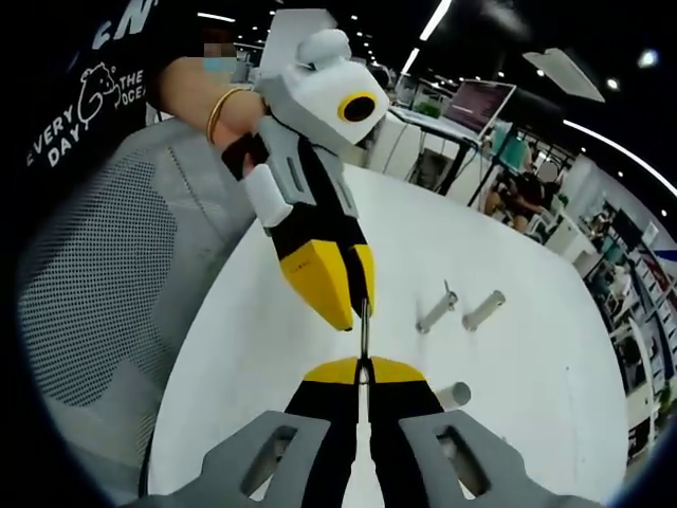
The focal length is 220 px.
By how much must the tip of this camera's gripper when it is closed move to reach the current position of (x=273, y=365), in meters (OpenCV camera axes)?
(-0.072, 0.030, 0.043)

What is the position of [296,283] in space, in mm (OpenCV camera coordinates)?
(-28, 12, 111)

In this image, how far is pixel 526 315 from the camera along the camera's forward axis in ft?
1.007

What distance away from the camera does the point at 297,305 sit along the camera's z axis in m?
0.220

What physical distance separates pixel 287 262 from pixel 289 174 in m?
0.046

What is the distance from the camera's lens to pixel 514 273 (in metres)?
0.393

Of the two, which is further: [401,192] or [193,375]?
[401,192]

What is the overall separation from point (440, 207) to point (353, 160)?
8.016 ft

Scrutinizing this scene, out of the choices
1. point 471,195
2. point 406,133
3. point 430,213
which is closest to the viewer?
point 430,213

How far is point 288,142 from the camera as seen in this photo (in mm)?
118

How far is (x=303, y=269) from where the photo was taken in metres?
0.109

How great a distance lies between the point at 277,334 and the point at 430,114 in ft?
11.470

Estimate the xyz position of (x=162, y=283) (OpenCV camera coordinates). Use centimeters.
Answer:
(-21.4, 2.7, 18.5)

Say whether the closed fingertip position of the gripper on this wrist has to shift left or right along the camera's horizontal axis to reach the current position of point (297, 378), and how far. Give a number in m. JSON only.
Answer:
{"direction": "left", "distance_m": 0.050}

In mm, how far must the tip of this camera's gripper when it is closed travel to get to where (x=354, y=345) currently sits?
83

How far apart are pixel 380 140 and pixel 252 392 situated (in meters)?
2.040

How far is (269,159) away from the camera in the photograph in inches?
3.99

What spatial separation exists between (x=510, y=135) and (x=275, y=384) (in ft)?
6.381

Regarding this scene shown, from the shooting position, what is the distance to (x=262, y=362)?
0.168 metres

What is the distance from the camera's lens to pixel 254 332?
18.4 centimetres

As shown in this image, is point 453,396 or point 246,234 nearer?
point 453,396

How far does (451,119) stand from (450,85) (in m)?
4.536

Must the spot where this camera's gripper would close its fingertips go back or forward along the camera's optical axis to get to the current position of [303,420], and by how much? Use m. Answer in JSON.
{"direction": "back", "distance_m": 0.073}

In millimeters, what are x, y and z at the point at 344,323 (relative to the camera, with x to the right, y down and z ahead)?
(-4, 33, 112)

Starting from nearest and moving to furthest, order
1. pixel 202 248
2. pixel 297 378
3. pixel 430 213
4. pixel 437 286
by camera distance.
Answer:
1. pixel 297 378
2. pixel 202 248
3. pixel 437 286
4. pixel 430 213

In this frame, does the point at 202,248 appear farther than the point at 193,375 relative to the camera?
Yes

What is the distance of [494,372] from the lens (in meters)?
0.214
